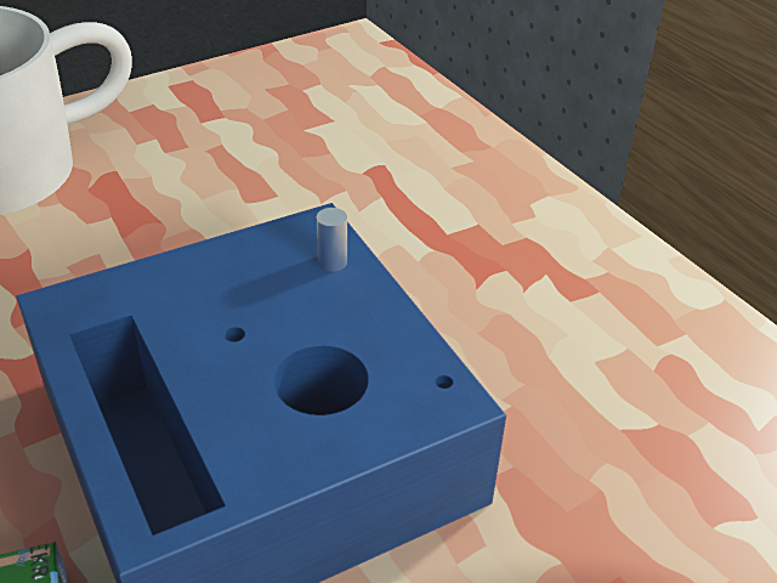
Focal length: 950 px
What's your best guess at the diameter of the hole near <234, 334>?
0.7cm
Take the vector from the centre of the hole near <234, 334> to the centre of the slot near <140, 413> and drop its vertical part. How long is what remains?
4.4cm
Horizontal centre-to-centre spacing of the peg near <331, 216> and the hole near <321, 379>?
6.0cm
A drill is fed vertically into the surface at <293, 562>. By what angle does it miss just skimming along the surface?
0 deg
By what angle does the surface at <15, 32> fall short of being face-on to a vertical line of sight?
89 deg
